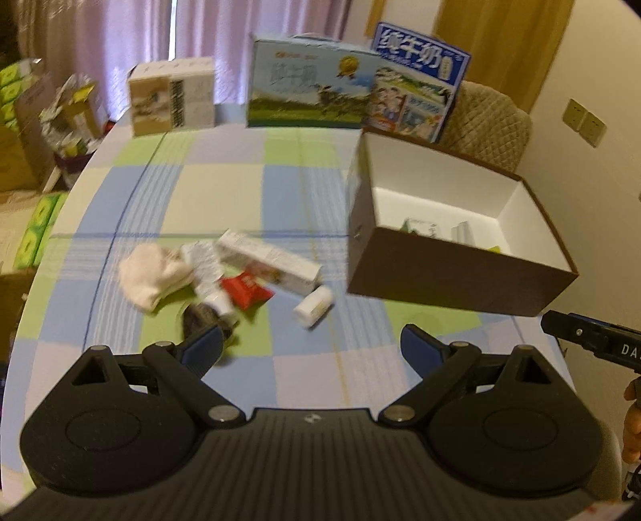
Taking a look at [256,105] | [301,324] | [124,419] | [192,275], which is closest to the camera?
[124,419]

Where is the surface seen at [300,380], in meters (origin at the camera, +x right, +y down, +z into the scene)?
(-0.013, 0.127, 0.286)

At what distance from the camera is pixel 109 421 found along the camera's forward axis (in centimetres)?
4.8

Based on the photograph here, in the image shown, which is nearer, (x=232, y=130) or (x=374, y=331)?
(x=374, y=331)

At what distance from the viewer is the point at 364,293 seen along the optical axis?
36.5 centimetres

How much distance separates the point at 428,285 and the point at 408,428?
310mm

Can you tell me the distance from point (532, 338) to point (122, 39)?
1.839 m

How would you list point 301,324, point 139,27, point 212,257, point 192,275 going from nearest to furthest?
point 192,275 < point 301,324 < point 212,257 < point 139,27

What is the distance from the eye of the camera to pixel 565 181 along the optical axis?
2.255 ft

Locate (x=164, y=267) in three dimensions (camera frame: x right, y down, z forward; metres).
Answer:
(-0.153, 0.011, 0.282)

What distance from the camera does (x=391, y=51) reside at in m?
0.554

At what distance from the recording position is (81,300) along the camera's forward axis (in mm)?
284

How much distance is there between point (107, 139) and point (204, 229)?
14.56 inches

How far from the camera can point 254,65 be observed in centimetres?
48.6

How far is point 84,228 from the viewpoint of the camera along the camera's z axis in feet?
1.148

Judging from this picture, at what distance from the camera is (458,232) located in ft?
1.356

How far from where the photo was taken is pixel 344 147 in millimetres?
607

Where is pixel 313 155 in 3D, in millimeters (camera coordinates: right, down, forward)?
(1, -195, 561)

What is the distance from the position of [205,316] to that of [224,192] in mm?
257

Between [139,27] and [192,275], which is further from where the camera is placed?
[139,27]

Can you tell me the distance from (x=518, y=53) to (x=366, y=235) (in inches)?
34.88

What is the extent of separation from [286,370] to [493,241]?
1.481 feet

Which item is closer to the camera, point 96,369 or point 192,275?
point 96,369
